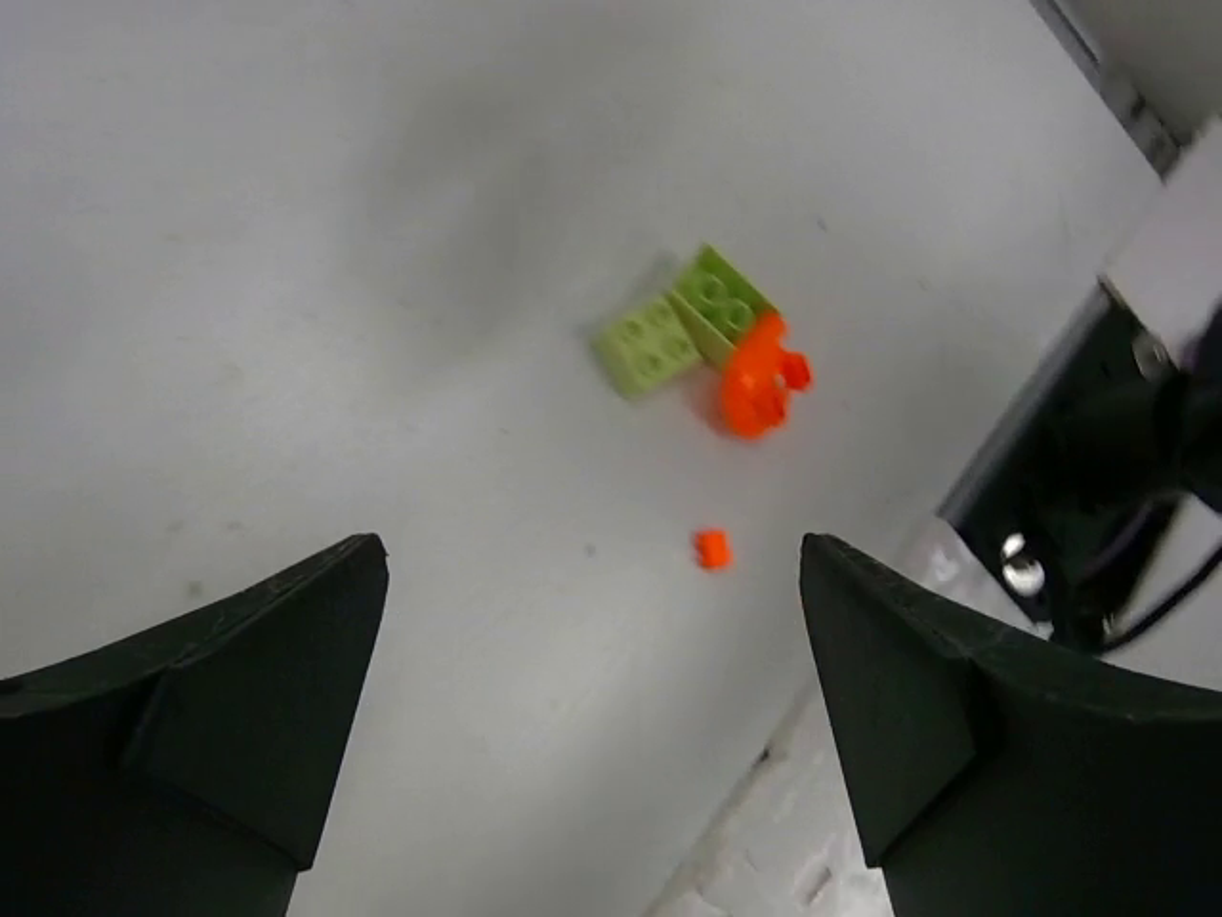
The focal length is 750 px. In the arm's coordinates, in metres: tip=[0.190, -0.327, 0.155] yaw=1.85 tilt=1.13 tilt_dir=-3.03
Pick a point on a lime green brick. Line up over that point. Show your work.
Lime green brick: at (642, 348)
Going straight down, the gripper lands at: (469, 588)
Gap right in the image ≈ 0.064 m
Gap up in the image ≈ 0.097 m
Image right, in the arm's axes = (cos(yaw), sin(yaw)) = (cos(1.85), sin(1.85)) = (-0.276, 0.961)
Image up, in the arm's axes = (-sin(yaw), cos(yaw)) = (-0.961, -0.276)
Move = gap right × image right + gap up × image up = 0.064 × (-0.276, 0.961) + 0.097 × (-0.961, -0.276) = (-0.111, 0.035) m
New position = tip + move = (0.190, -0.327) + (-0.111, 0.035) = (0.079, -0.292) m
Length of the move = √((-0.111)² + 0.035²) = 0.116 m
Already lined up (within 0.02 m)? 0.116 ≥ 0.02, so no
